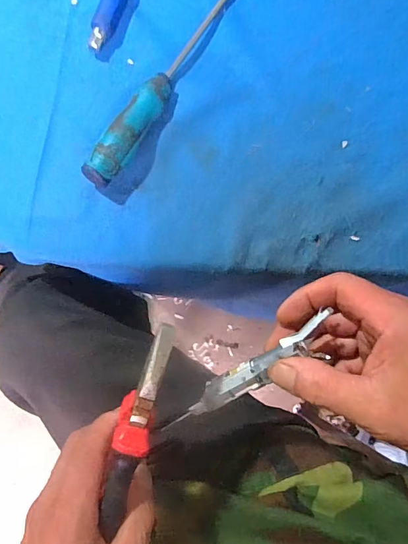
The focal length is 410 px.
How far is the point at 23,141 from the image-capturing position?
0.359 meters

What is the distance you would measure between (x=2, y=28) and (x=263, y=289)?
0.332 metres

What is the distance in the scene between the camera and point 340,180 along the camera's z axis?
37.0 cm

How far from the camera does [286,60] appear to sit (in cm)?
38.4

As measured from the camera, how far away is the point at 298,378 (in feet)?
0.813

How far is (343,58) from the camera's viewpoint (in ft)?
1.267

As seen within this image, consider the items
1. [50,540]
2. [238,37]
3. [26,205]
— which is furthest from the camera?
[238,37]

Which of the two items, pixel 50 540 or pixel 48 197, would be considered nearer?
pixel 50 540

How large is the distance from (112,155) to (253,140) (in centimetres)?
12.5

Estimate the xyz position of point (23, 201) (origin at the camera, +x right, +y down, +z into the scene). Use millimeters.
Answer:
(-157, -61, 350)

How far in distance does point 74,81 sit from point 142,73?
0.202 feet

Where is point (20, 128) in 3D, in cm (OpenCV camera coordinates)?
(-16.2, -12.6, 36.1)

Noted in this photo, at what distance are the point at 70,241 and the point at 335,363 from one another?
0.768 ft

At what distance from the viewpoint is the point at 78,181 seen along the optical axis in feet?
1.168

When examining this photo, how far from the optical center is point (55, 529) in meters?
0.214

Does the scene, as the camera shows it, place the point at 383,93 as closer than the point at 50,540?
No

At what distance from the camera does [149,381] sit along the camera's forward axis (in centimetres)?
22.7

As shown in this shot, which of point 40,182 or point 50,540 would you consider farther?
point 40,182

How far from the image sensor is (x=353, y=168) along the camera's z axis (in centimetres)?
37.4

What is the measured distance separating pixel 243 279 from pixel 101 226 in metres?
0.132

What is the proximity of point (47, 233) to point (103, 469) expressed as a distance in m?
0.203

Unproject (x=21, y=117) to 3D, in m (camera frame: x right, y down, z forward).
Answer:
(-0.162, -0.137, 0.362)

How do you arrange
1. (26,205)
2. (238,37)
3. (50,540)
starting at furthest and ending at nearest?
(238,37), (26,205), (50,540)
